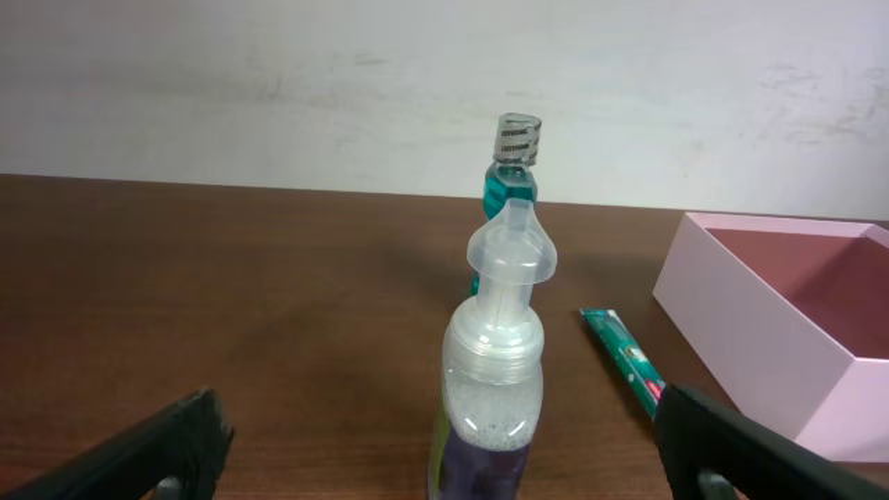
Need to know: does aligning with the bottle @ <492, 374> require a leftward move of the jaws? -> No.
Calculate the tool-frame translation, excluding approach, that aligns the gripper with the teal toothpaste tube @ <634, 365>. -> Right 14 centimetres, then down 16 centimetres.
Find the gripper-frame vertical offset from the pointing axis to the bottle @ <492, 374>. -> Down 6 centimetres.
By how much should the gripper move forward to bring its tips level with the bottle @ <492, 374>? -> 7 centimetres.
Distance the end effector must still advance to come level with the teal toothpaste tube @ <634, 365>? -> 20 centimetres.
